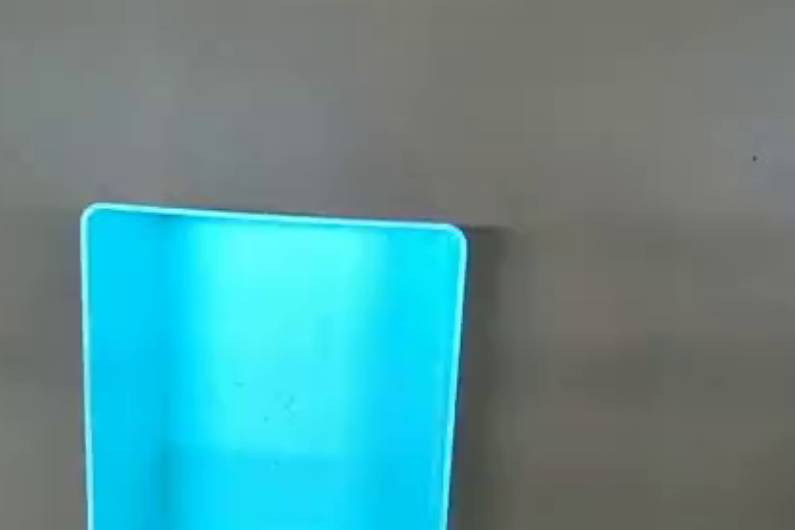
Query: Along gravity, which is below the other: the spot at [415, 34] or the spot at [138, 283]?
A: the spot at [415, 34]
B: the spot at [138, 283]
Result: A: the spot at [415, 34]
